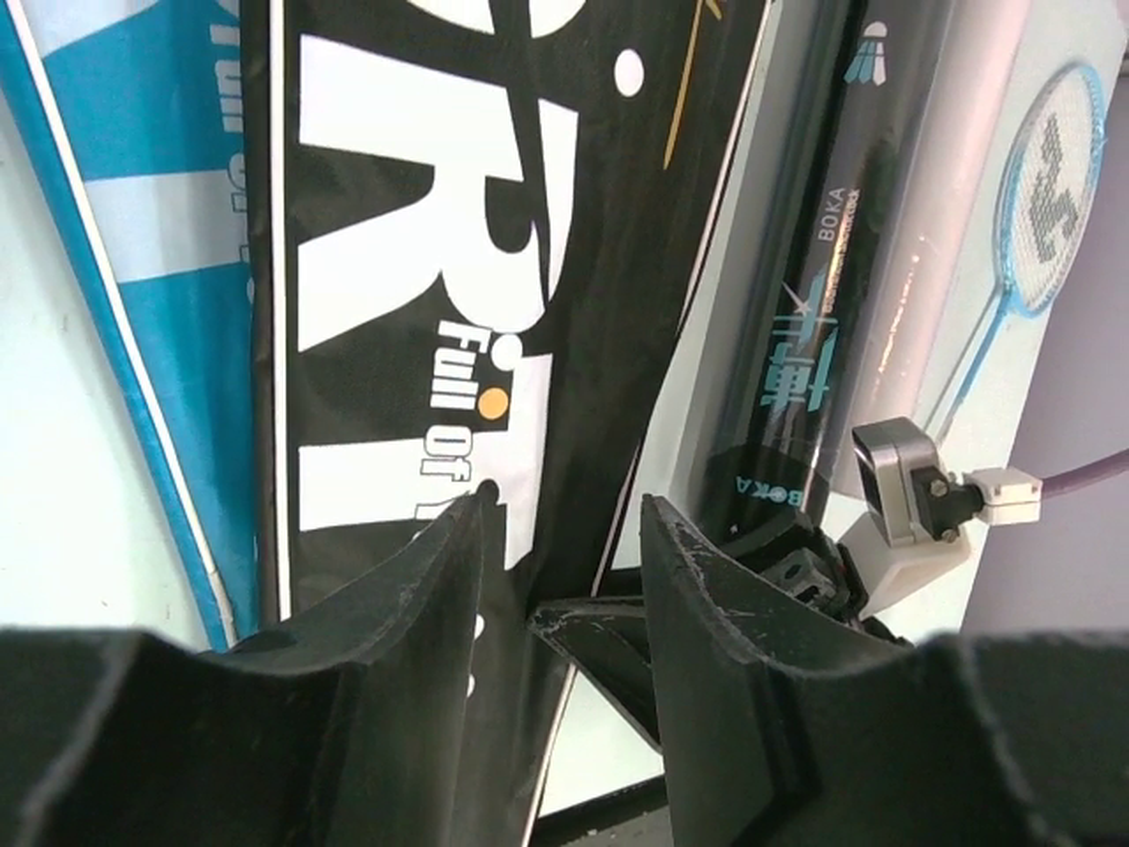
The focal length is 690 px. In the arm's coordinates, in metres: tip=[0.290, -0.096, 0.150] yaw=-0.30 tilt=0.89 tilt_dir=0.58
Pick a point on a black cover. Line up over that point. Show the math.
Black cover: at (397, 89)
Where the gripper would land: (368, 424)
Gap right in the picture: about 0.013 m
Gap up in the picture: about 0.104 m
Picture right, in the arm's axes = (cos(yaw), sin(yaw)) = (cos(-0.30), sin(-0.30)) = (0.955, -0.296)
Picture up, in the arm's axes = (-sin(yaw), cos(yaw)) = (0.296, 0.955)
Move = gap right * picture right + gap up * picture up = 0.013 * (0.955, -0.296) + 0.104 * (0.296, 0.955) = (0.043, 0.095) m
Target = tip + move = (0.290, -0.096) + (0.043, 0.095) = (0.333, -0.001) m
Length of the move = sqrt(0.043^2 + 0.095^2) = 0.104 m
Lined up already (within 0.02 m)? 0.104 >= 0.02, so no
